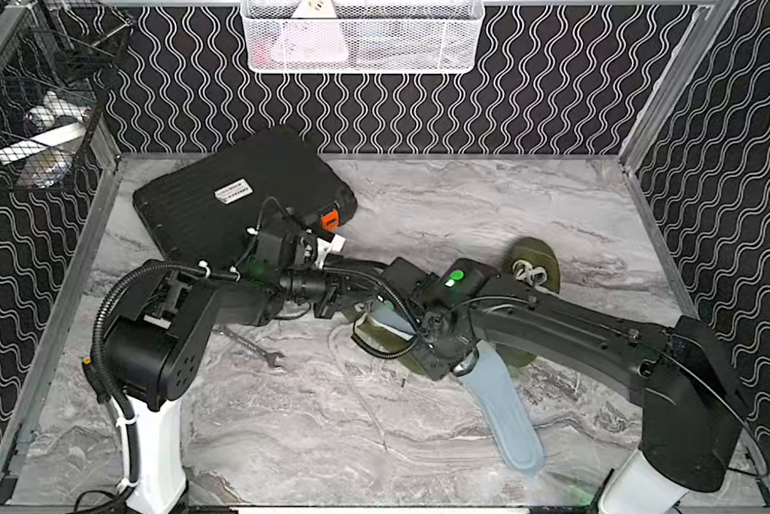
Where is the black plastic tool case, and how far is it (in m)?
(211, 208), 1.058 m
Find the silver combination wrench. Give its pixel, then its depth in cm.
(272, 356), 93.1 cm
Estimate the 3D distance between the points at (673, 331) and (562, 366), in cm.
10.3
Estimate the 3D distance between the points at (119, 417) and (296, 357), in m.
0.398
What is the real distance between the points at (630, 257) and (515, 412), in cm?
42.3
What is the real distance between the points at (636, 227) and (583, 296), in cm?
23.7
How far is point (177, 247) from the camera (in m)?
0.982
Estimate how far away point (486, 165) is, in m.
1.217
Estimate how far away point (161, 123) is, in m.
1.213
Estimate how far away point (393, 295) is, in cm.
68.5
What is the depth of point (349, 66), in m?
0.931
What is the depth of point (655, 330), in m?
0.487
